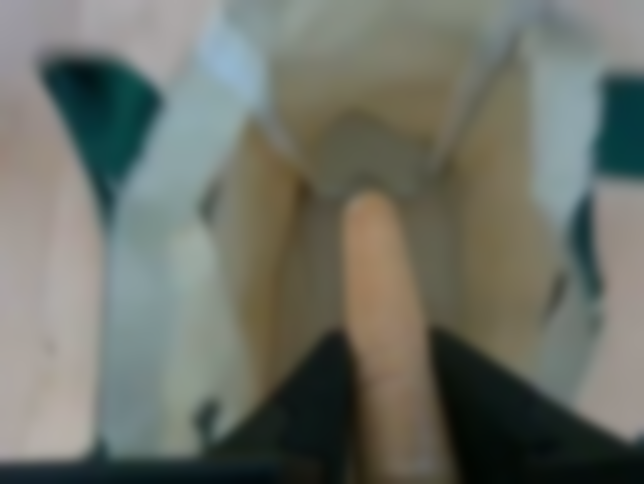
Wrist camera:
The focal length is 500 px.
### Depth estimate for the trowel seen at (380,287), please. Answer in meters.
0.104

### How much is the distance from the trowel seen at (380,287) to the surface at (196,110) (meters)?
0.068

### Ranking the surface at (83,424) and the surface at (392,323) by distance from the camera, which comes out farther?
surface at (83,424)

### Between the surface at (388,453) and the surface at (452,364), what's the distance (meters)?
0.021

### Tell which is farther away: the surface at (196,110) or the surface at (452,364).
surface at (196,110)

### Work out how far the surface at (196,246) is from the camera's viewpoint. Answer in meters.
0.135

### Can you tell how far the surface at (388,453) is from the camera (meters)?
0.072

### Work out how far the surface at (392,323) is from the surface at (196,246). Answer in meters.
0.064

